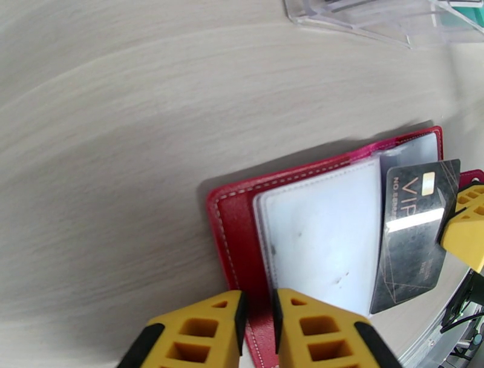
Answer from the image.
The sideways correction needed to align the end effector with the black credit card near <414, 233> is 3 in to the right.
The approach-axis offset between the TCP and the black credit card near <414, 233> is 1 in.
